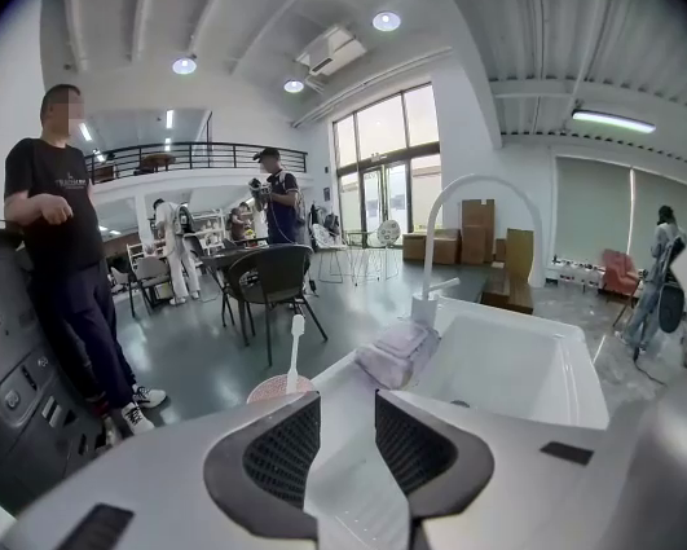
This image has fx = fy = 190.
In the real scene, the spot at pixel x=351, y=325 and the spot at pixel x=445, y=168 are separated by 411 cm, point to point.
In the real scene, the spot at pixel x=400, y=115 and the cup seen at x=282, y=387 are separated by 609 cm, point to point.
In the real scene, the spot at pixel x=520, y=298 and the spot at pixel x=404, y=184 are separated by 392 cm, point to point.
In the real scene, the spot at pixel x=208, y=146 and the spot at pixel x=291, y=219 are separated by 503 cm, point to point.
When the cup seen at x=282, y=387 and the spot at pixel x=208, y=146 are compared by camera distance, the farther is the spot at pixel x=208, y=146.
The spot at pixel x=351, y=325 has a depth from the camera of 159 cm.
The spot at pixel x=404, y=184 appears at a camera distance of 485 cm.
The spot at pixel x=400, y=115 sits 427 cm from the camera.
